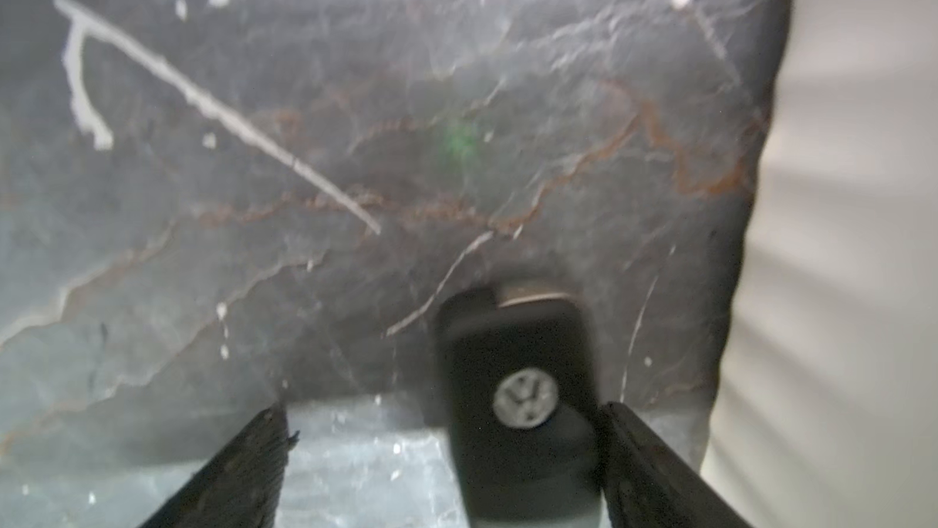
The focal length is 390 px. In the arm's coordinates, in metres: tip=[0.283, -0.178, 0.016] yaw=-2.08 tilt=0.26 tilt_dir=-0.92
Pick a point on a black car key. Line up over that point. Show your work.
Black car key: pixel (520, 421)
Where the gripper would land: (442, 433)
Offset right in the picture ≈ 0.016 m
Offset up in the picture ≈ 0.011 m
Picture right, in the arm's axes = (cos(yaw), sin(yaw)) = (cos(-2.08), sin(-2.08)) = (-0.487, -0.873)
Picture up, in the arm's axes = (-sin(yaw), cos(yaw)) = (0.873, -0.487)
Move = offset right · picture right + offset up · picture up = 0.016 · (-0.487, -0.873) + 0.011 · (0.873, -0.487) = (0.002, -0.019) m
Target = tip + move = (0.283, -0.178) + (0.002, -0.019) = (0.285, -0.197) m
Distance to move = √(0.002² + (-0.019)²) = 0.019 m
Lined up to begin with (within 0.02 m)? 0.019 < 0.02, so yes
